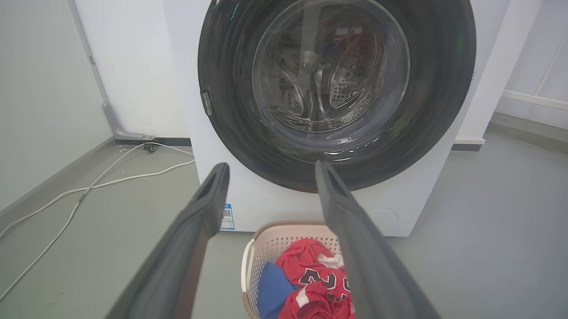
Is point <67, 35> or is point <292, 94> the farther one from the camera?
Answer:
point <67, 35>
Estimate depth: point <222, 18>. Give it in inches. A rough figure will do. Leave out the unit.
Answer:
14
At which pixel can you see the basket, and how far away, in inches?
Answer:
<275, 230>, 22 inches
